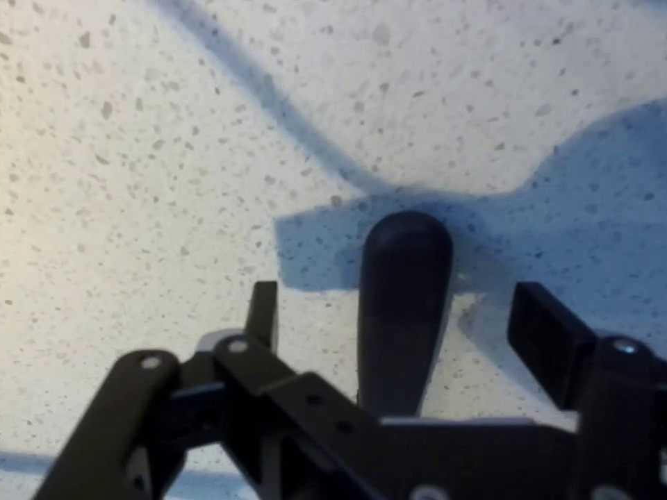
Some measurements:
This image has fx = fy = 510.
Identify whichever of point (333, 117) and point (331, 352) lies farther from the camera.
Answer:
point (331, 352)
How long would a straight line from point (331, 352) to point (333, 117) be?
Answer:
about 9.8 cm
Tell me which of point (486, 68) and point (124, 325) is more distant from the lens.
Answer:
point (124, 325)
